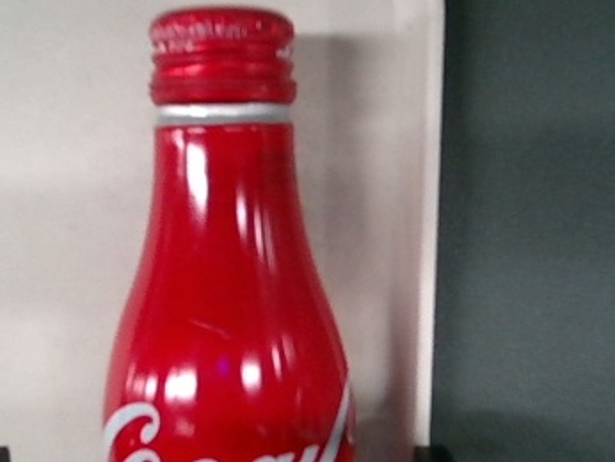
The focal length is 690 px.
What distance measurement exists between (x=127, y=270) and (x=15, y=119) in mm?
50

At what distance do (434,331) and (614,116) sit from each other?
0.07 m

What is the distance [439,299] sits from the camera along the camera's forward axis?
0.18 m

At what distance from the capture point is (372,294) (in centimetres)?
17.6

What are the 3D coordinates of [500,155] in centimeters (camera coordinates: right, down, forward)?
(4.6, -1.8, 17.0)

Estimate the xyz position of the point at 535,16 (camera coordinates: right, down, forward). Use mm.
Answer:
(53, -50, 165)

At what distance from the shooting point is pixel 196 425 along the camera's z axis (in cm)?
13.1

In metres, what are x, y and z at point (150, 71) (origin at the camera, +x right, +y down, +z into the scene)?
(-0.040, -0.041, 0.172)

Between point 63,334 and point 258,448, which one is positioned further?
point 63,334

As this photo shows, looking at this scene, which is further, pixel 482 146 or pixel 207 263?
pixel 482 146

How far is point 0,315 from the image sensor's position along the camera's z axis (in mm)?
183

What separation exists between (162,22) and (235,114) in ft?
0.08

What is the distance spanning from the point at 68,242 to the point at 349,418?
0.09 metres

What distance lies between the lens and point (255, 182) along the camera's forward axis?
138 mm

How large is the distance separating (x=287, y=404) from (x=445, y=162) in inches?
2.89

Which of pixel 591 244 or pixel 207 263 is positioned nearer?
pixel 207 263

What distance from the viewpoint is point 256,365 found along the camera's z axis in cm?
13.4

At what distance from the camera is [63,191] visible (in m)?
0.18

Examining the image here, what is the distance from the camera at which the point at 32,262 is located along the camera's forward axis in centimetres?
18.0

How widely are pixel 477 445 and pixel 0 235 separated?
13.8 cm

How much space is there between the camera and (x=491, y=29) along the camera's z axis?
0.546 ft
